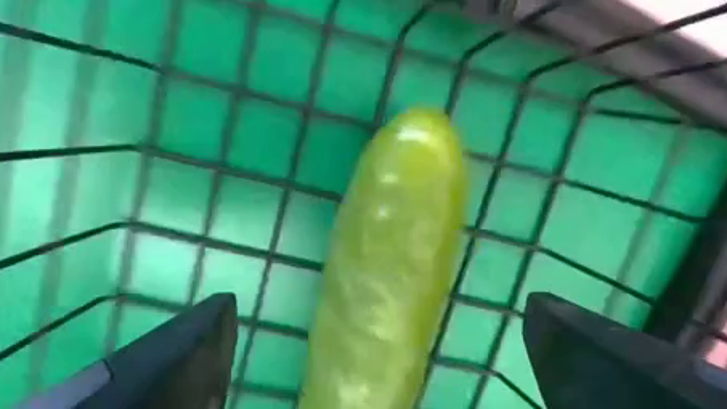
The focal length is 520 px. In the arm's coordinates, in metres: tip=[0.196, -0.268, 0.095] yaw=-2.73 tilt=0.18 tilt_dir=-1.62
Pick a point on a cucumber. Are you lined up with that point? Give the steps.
Cucumber: at (379, 316)
Spot straight below the gripper: (362, 255)
Error right in the image: about 0.006 m
Error up in the image: about -0.020 m
Image right, in the arm's axes = (cos(yaw), sin(yaw)) = (cos(-2.73), sin(-2.73)) = (-0.916, -0.400)
Image up, in the arm's axes = (-sin(yaw), cos(yaw)) = (0.400, -0.916)
Move = error right * image right + error up * image up = 0.006 * (-0.916, -0.400) + (-0.020) * (0.400, -0.916) = (-0.013, 0.016) m
Target = tip + move = (0.196, -0.268) + (-0.013, 0.016) = (0.183, -0.252) m
Distance to move = sqrt((-0.013)^2 + 0.016^2) = 0.021 m
Lined up (within 0.02 m)? 0.021 >= 0.02, so no
